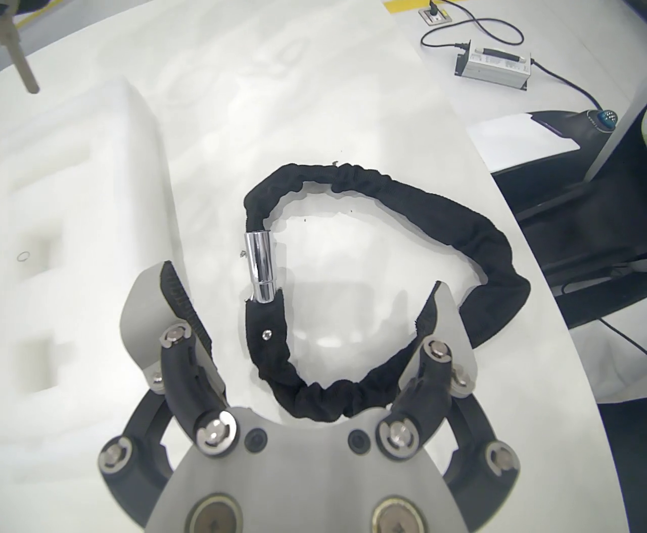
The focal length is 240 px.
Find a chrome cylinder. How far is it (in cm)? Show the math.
Location: (257, 241)
Edges: (257, 231), (266, 302)
Size in the image = sqrt((266 - 257)^2 + (302 - 231)^2) = 72 px
Physical size ≈ 4.9 cm
Depth = focal length * physical size / size in the image = 240 * 4.9 / 72 = 16.3 cm
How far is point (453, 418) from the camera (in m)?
0.078
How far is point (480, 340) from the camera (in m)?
0.163
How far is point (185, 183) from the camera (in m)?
0.228
